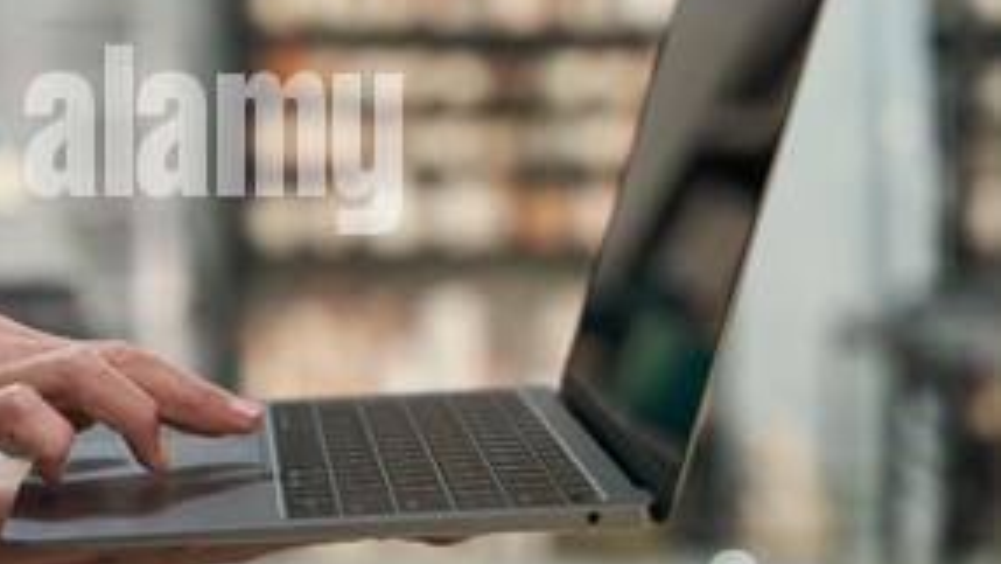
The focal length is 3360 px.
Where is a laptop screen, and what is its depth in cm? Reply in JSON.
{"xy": [698, 180], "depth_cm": 112.0}
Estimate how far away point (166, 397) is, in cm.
105.8
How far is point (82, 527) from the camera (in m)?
1.049
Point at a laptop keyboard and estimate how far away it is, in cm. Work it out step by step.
Location: (421, 457)
Edges: (278, 453), (579, 467)
Size in pixels = √((579 - 278)² + (467 - 453)²) = 301 px
Physical size ≈ 9.9 cm
Distance = focal length · physical size / size in pixels = 3360 · 9.9 / 301 = 110.5 cm
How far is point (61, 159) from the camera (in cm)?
129.5
